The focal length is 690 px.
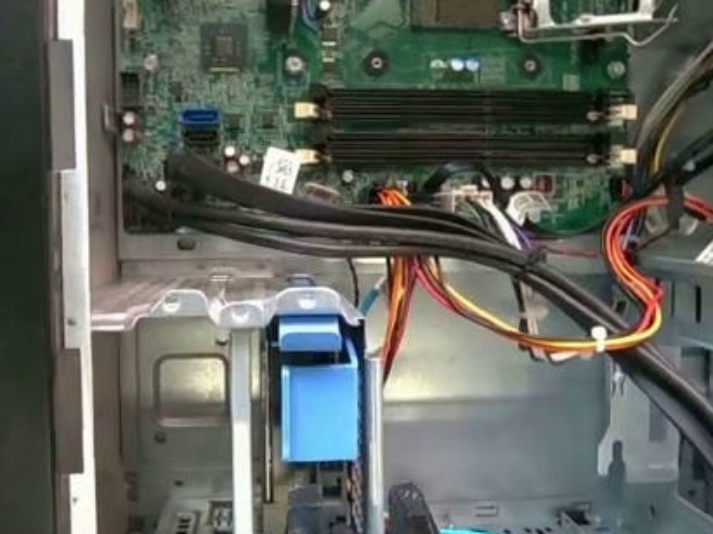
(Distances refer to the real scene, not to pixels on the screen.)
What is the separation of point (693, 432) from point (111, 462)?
0.235 meters

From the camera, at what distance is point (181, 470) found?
1.111ft

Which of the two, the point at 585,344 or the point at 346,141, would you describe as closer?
the point at 585,344

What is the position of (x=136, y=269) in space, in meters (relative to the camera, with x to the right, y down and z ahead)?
(-0.105, 0.001, 0.321)

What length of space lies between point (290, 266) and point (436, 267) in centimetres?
8.5

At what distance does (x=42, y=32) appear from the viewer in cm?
15.7

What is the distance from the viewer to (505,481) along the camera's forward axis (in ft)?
1.204

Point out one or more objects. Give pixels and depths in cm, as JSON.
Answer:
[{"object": "disk", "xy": [320, 401], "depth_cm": 18.9}]

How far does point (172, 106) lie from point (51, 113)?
0.155 meters

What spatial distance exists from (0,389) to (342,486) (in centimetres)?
9.5

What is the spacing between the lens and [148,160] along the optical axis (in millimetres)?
311

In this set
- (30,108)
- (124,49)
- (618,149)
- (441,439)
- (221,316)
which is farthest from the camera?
(441,439)

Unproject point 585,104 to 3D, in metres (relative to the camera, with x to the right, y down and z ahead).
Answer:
(0.110, -0.078, 0.334)

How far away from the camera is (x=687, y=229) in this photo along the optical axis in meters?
0.335

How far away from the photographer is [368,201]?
0.322 m

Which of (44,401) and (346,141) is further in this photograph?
(346,141)

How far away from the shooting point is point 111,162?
303mm

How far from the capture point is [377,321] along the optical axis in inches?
13.41
